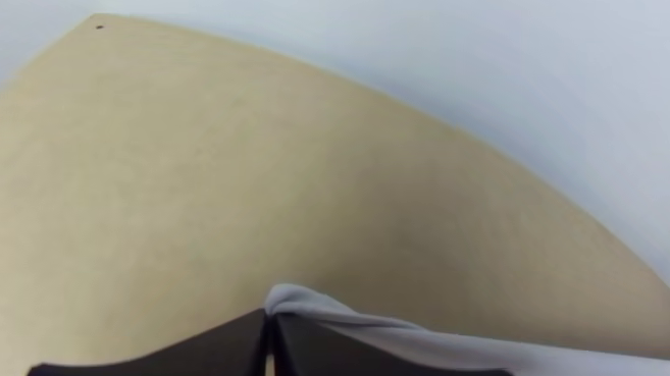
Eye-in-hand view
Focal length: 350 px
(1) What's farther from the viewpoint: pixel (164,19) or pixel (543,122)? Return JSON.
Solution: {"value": "pixel (543,122)"}
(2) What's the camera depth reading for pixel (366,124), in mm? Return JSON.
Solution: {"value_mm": 242}
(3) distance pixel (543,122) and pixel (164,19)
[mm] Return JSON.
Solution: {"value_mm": 355}
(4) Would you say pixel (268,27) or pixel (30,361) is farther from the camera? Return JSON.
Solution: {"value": "pixel (268,27)"}
